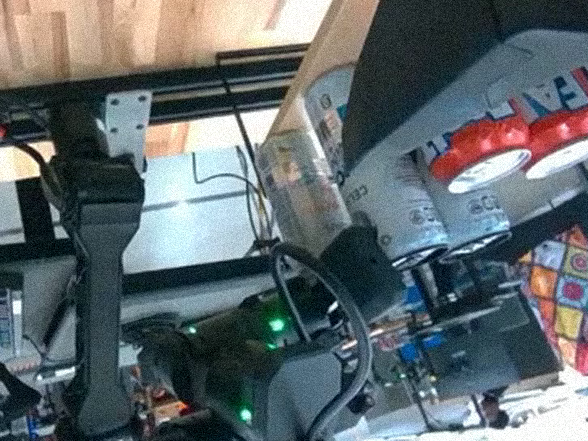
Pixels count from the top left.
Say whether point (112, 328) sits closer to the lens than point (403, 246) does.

no

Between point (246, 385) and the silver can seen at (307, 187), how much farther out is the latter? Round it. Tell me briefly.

Roughly 0.17 metres farther from the camera.

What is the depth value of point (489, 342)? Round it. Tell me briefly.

Approximately 3.92 metres.

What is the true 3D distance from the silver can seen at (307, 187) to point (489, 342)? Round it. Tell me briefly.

Roughly 3.84 metres in a straight line.

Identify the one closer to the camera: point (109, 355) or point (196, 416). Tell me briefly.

Point (196, 416).

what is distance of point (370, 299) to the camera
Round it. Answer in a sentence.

The depth is 0.36 metres.

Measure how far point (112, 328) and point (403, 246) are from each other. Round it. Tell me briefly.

About 0.31 metres apart.

